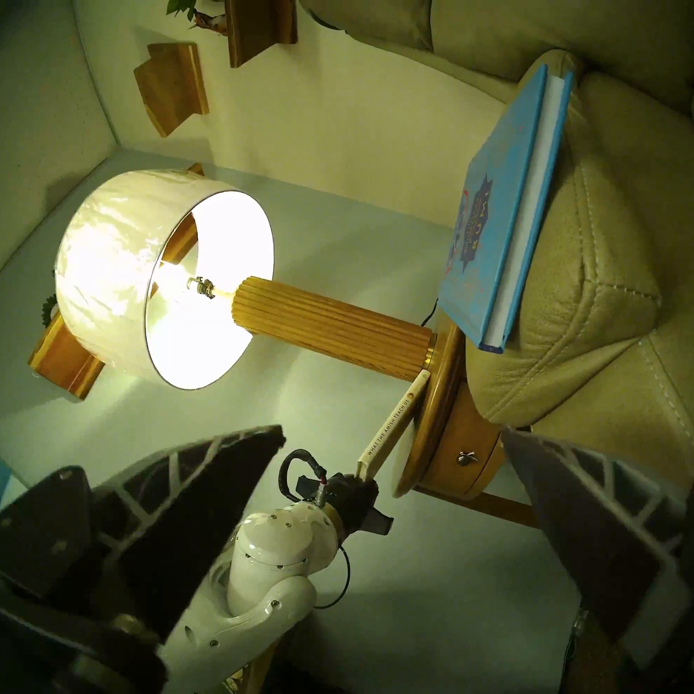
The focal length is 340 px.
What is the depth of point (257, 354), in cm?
106.1
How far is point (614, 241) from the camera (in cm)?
14.7
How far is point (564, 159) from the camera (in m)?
0.19
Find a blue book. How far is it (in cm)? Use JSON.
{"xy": [509, 174], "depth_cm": 19.3}
